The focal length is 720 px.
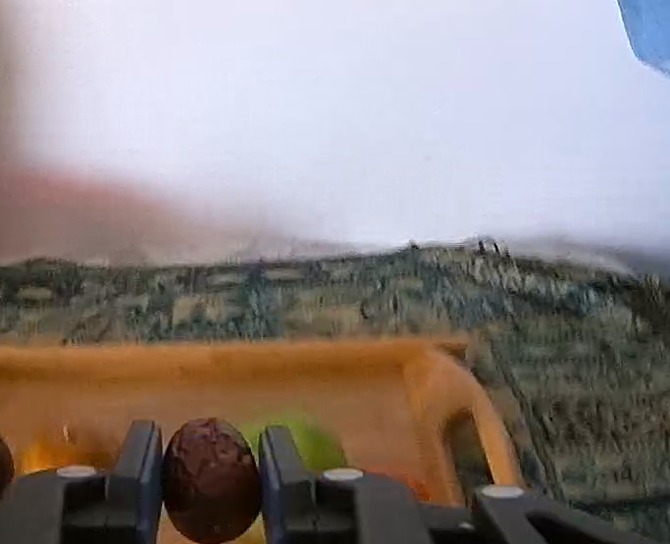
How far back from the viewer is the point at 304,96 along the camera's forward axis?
679 millimetres

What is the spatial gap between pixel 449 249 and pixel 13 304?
15.13 inches

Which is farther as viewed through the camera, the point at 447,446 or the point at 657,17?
the point at 657,17

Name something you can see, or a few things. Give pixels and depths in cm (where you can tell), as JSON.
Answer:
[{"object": "tray", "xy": [180, 368], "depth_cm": 44.8}, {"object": "orange", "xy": [53, 450]}, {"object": "small dark red date", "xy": [209, 492], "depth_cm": 11.6}]

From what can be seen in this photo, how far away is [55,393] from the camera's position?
42.8 cm

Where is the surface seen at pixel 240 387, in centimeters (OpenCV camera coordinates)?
(-5.7, 7.1, 44.1)

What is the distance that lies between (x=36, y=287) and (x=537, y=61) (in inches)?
20.11

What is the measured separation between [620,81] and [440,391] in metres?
0.432

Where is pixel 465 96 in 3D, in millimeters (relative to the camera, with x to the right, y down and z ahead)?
(128, -166, 682)

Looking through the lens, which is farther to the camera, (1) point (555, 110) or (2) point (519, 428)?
(1) point (555, 110)

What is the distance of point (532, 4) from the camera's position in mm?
643

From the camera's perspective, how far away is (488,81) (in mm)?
676

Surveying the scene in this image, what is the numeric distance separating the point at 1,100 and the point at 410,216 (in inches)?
16.85

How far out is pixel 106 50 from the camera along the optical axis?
0.653 metres

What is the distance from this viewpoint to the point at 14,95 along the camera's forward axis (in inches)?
26.18

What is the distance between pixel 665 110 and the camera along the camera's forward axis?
68.3 centimetres

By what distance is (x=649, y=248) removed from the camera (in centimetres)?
74.5

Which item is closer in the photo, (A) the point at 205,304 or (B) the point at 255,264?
(A) the point at 205,304
